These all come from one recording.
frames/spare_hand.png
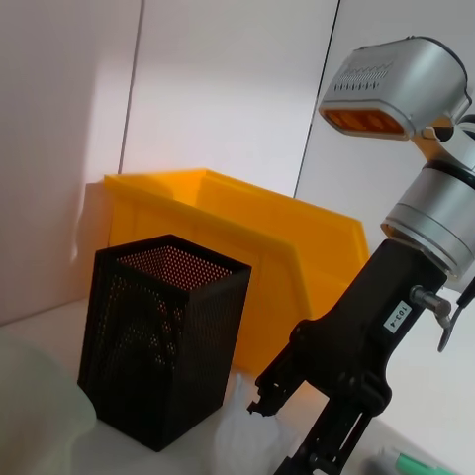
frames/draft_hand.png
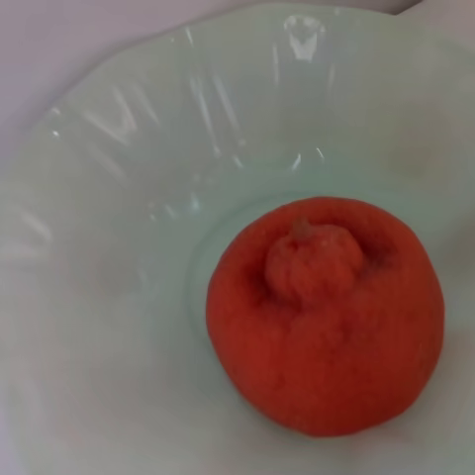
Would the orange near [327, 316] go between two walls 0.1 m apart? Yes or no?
Yes.

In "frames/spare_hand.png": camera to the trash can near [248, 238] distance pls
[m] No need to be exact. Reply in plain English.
The estimated depth of the trash can near [248, 238] from the camera is 0.45 m.

